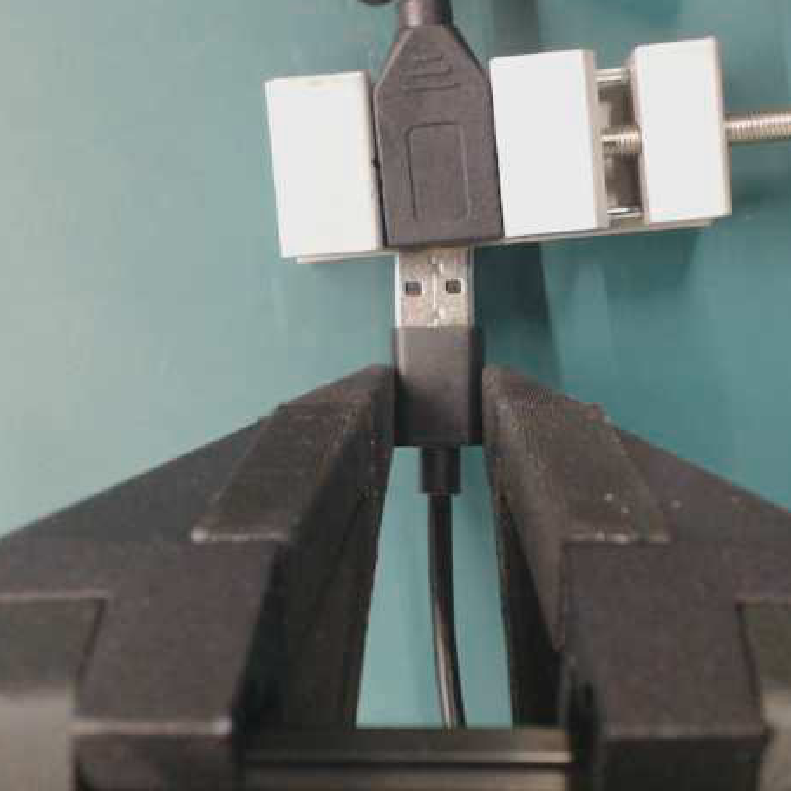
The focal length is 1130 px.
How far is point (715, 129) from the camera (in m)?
0.148
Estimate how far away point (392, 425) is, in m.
0.165
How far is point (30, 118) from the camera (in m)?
0.168
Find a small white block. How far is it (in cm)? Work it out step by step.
Pixel: (545, 92)
Edge pixels: (542, 54), (556, 231)
Span in pixels = √((556 − 542)² + (231 − 54)²) = 178 px
Physical span ≈ 2.3 cm
Distance = focal length × physical span ÷ span in pixels = 1130 × 2.3 ÷ 178 = 14.6 cm
